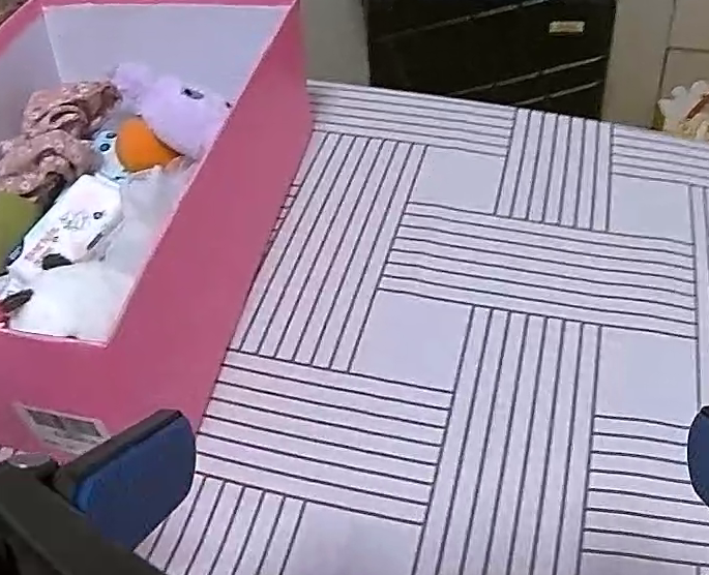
### Depth to point (217, 162), please. Use cm.
About 35.3 cm

### please estimate depth for point (476, 98)
Use cm.
About 105.5 cm

### What distance separates point (295, 466) from the camera in cm?
About 35.0 cm

### How far into the scene is point (386, 222), counting from the camera in cm?
About 45.7 cm

### How far away from the viewer does point (63, 296) sit in cm?
About 33.3 cm

### Point (344, 474) or point (661, 90): which one is nearer the camera?
Point (344, 474)

